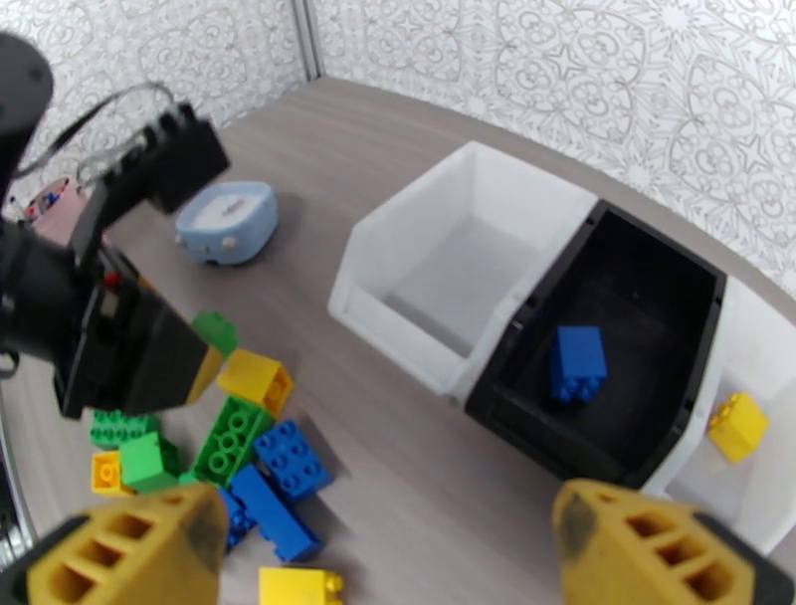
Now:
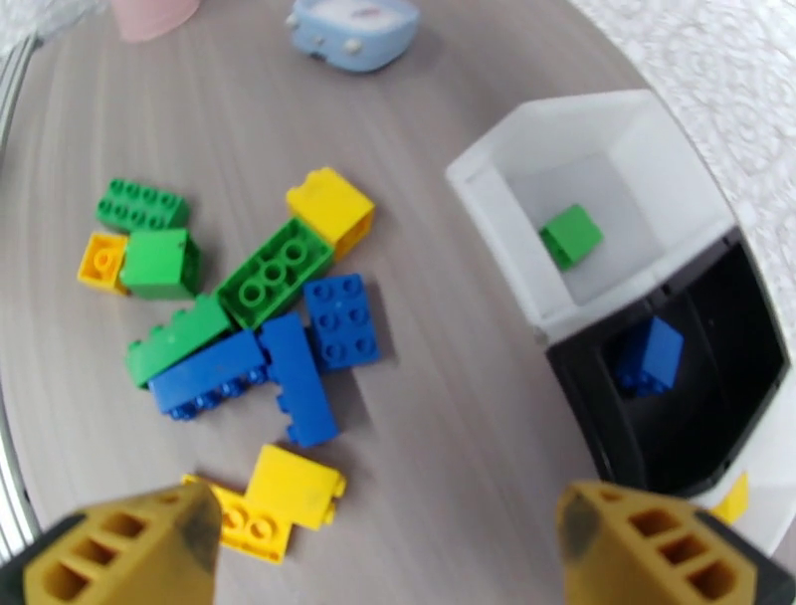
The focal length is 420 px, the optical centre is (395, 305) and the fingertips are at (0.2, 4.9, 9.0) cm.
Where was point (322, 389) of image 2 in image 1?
[290, 513]
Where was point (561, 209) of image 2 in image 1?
[446, 290]
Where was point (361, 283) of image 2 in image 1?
[294, 424]
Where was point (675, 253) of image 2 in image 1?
[533, 266]
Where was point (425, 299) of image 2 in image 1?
[353, 416]
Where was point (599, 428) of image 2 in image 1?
[543, 448]
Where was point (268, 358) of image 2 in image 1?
[242, 504]
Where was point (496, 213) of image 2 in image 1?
[374, 323]
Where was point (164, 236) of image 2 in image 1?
[142, 440]
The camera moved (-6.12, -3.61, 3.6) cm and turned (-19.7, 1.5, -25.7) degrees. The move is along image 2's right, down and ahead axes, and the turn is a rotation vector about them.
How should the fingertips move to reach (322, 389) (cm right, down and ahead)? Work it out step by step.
Same point in image 1: (290, 513)
Lens distortion: too large to triangulate
Depth by eye ~ 22.5 cm
Right of the camera = (x - centre x) * depth / focal length = (322 - 395) * 22.5 / 420 = -3.9 cm
Down from the camera = (y - centre y) * depth / focal length = (389 - 305) * 22.5 / 420 = 4.5 cm
Offset = (right, down, depth) - fingertips = (-3.9, 4.5, 22.5) - (0.2, 4.9, 9.0) = (-4.1, -0.4, 13.5) cm
Is that point where the fingertips would close? no
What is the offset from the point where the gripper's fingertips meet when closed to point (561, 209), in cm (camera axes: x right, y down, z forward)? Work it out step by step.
Same point in image 1: (446, 290)
Lens distortion: too large to triangulate
Depth by eye ~ 28.1 cm
Right of the camera ~ 12.1 cm
Down from the camera ~ -7.0 cm
Offset = (right, down, depth) - fingertips = (12.1, -7.0, 28.1) - (0.2, 4.9, 9.0) = (11.9, -11.9, 19.1) cm
Is that point where the fingertips would close? no
